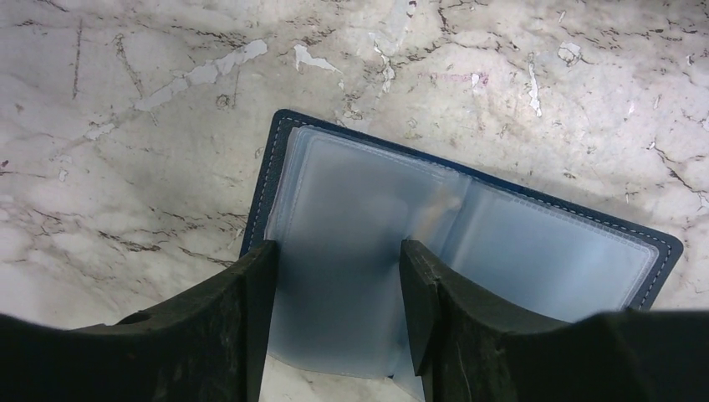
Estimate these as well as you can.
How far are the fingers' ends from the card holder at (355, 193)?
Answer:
2.4 cm
